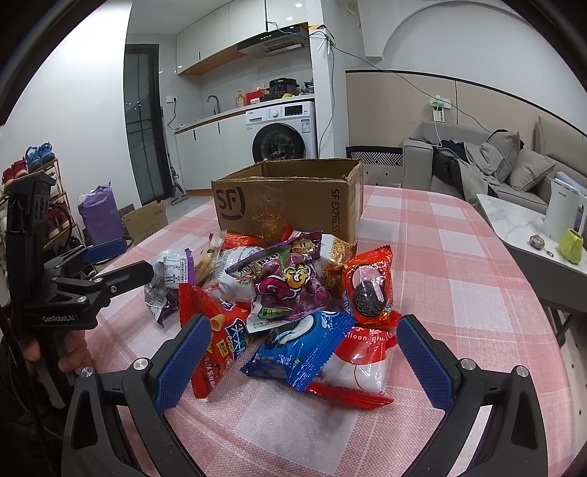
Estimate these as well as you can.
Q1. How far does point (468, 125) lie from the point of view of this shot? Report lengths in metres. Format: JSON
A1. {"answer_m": 1.406}

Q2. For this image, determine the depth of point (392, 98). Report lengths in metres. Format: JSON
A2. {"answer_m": 1.619}

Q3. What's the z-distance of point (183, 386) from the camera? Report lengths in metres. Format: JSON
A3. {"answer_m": 0.068}

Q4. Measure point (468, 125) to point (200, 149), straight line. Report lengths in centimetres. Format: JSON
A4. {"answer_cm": 282.0}

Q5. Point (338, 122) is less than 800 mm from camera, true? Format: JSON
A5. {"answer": false}

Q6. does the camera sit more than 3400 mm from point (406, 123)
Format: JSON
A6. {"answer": false}

